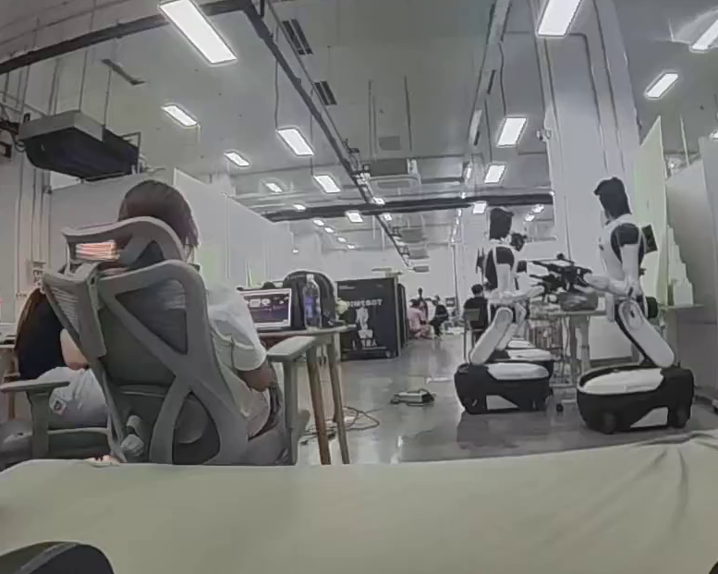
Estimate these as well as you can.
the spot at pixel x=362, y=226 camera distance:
777.4 cm.
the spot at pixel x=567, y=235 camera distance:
545.0 cm.
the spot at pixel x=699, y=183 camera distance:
295.1 cm.
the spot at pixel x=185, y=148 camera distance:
754.9 cm.
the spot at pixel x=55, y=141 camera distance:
595.8 cm.
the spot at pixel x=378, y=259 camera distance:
768.7 cm.
